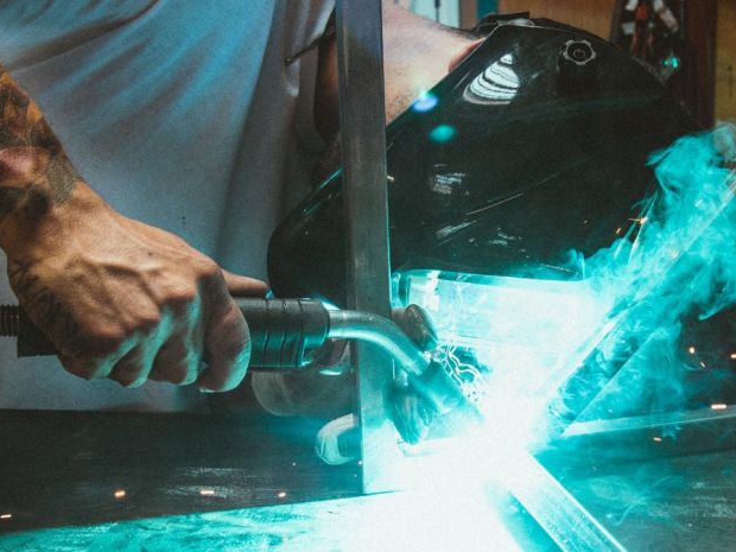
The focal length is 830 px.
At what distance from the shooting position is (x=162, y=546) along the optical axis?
26.3 inches

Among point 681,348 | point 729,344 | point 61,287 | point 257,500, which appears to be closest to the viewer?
point 61,287

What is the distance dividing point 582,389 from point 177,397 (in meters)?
0.61

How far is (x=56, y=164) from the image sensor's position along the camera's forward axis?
646 millimetres

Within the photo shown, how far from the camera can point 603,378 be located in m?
0.75

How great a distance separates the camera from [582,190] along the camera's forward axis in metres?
0.83

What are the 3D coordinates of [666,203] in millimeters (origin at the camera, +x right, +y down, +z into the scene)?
(319, -78, 860)

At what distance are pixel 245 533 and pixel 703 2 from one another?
6.00 feet

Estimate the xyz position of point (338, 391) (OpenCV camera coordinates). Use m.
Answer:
(-0.03, 0.14, 1.03)

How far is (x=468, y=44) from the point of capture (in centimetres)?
99

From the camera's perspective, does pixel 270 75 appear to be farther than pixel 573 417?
Yes

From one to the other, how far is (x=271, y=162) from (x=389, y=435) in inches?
20.1

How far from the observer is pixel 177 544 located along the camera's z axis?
669 mm

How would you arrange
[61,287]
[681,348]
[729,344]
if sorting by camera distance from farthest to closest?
[729,344], [681,348], [61,287]

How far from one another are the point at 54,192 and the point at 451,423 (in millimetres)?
366

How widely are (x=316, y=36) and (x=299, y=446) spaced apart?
1.78 ft

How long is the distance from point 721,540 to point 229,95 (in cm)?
76

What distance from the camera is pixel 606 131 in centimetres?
82

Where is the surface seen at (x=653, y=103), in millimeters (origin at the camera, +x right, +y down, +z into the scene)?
(294, -177, 828)

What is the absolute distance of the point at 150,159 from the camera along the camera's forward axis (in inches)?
41.7

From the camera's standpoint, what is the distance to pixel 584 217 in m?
0.83

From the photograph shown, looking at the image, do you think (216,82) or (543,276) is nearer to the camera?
(543,276)

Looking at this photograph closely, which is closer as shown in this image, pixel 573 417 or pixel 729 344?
pixel 573 417
